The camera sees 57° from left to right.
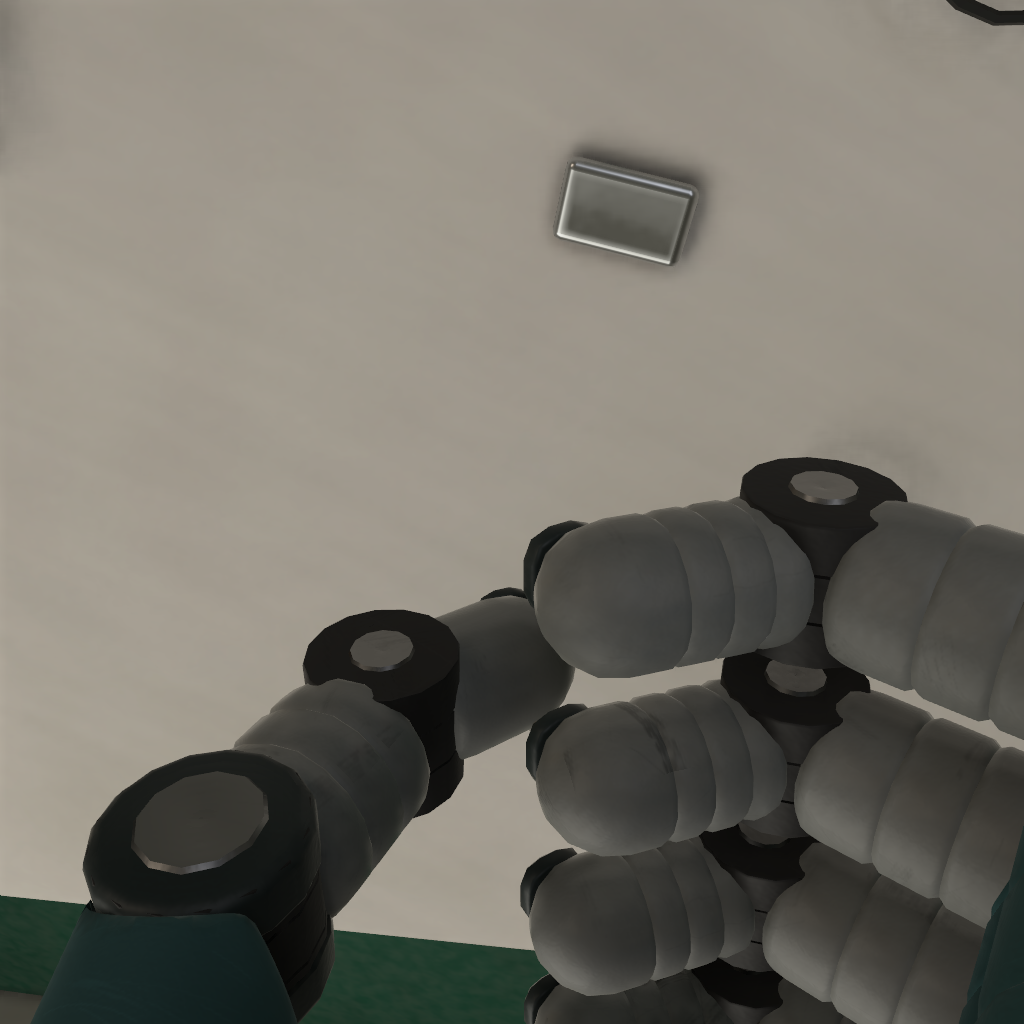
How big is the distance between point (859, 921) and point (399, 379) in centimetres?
38.4

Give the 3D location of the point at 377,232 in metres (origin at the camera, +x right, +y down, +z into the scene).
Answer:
(-0.060, -0.124, 0.417)

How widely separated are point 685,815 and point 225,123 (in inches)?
15.35

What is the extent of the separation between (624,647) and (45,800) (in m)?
0.811

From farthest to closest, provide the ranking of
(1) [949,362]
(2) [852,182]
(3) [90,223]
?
(3) [90,223] > (1) [949,362] > (2) [852,182]

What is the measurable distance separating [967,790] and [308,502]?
45.7 centimetres

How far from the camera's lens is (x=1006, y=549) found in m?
0.082

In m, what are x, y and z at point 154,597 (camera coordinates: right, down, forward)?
(-0.224, 0.054, 0.590)

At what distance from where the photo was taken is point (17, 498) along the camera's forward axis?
56.2cm

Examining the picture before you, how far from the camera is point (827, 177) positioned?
367 mm

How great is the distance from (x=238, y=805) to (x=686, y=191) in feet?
1.088

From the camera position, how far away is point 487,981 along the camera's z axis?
225.2 cm

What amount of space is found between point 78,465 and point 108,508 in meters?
0.031

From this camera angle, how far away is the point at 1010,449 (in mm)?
418

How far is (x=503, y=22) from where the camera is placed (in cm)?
35.7

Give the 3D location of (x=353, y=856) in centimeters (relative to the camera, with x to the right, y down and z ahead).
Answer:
(-1.8, 3.8, 10.4)

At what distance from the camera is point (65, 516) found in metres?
0.563

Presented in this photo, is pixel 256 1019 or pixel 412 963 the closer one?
pixel 256 1019

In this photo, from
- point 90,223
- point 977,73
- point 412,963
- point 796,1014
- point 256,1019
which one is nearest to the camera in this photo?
point 256,1019

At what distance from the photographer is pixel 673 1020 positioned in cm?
11.9

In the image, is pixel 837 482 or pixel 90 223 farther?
pixel 90 223

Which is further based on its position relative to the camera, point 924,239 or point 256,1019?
point 924,239

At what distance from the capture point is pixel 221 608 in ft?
1.914
